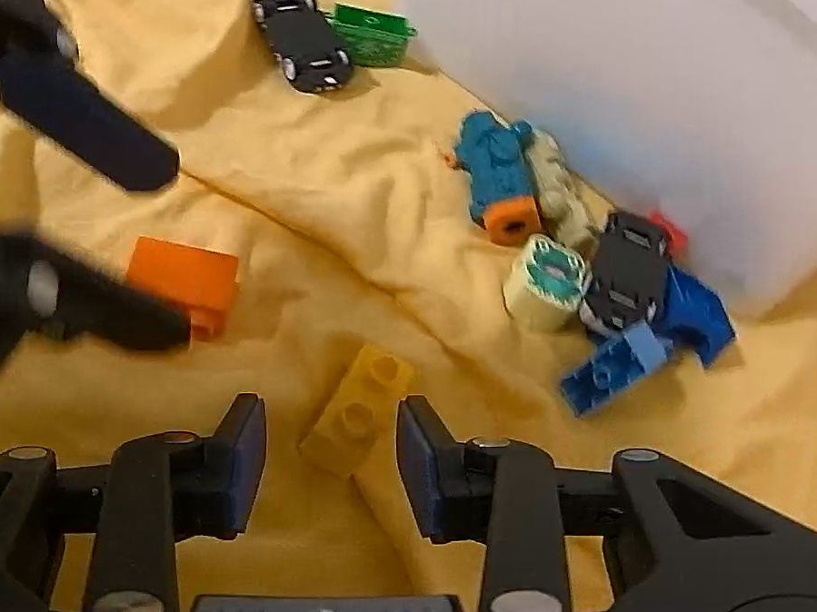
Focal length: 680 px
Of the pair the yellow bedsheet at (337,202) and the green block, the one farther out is the green block.
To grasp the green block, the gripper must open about 3cm.
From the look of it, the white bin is 23cm from the camera.
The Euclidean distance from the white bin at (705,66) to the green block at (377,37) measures 15cm.
